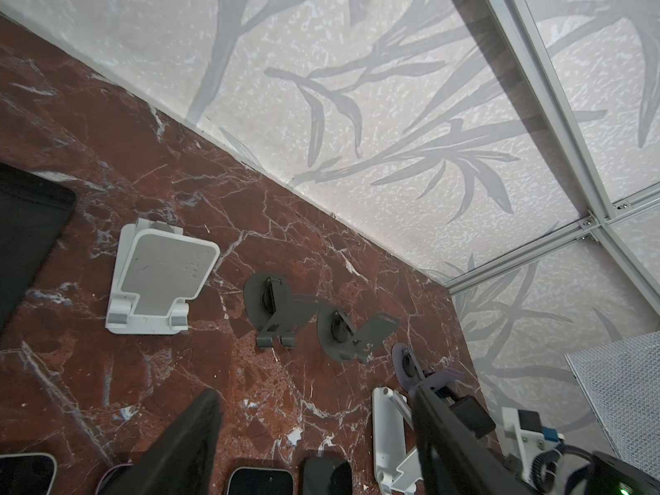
what is distance between the surface at x=252, y=310 and the surface at x=281, y=220
A rough figure will do. Tell me briefly.
=> Approximately 168 millimetres.
Which sits in front relative to the camera, the surface at x=434, y=186 or the surface at x=327, y=373? Tell me briefly.
=> The closer one is the surface at x=327, y=373.
How far back from the lens is the surface at x=491, y=374? A rough figure will do. Tell me briefly.
=> Estimated at 743 millimetres.
What is the distance between the camera and the surface at x=252, y=310? A rough figure will do. Tell me briefly.
=> 349 millimetres.
Say the depth of the surface at x=229, y=308. A rough figure will do. Tell me briefly.
=> Close to 329 millimetres.
